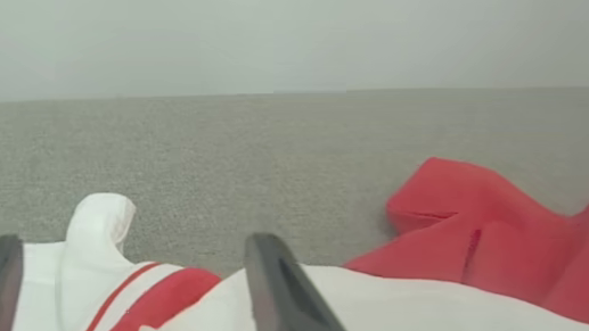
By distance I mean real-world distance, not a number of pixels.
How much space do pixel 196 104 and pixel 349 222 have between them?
0.591 feet

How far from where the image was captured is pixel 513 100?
57.8 centimetres

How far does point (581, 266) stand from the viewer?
274 millimetres

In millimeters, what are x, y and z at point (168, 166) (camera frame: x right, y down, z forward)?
(-74, 0, 329)

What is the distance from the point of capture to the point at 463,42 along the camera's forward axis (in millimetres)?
783

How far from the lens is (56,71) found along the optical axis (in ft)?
1.808

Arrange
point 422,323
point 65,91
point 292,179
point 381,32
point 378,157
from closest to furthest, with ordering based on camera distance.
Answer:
1. point 422,323
2. point 292,179
3. point 378,157
4. point 65,91
5. point 381,32

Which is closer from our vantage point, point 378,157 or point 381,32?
point 378,157

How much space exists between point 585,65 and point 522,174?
54.9 cm

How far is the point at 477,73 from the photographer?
2.686ft

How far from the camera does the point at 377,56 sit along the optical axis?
0.735 metres

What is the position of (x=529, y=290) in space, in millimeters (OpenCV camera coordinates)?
(97, 55, 264)

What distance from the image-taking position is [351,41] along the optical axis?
2.319ft

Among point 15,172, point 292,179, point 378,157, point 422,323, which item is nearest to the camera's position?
point 422,323

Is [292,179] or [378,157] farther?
[378,157]

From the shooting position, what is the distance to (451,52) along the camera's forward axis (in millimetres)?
784

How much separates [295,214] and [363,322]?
0.119 m

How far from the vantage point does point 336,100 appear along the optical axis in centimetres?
49.6

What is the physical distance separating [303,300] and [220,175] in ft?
0.800

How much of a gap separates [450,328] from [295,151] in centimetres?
19.6

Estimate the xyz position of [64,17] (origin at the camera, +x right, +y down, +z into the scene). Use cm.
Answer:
(-22.5, -15.2, 53.3)

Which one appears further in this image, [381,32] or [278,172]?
[381,32]

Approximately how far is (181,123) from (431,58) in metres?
0.455
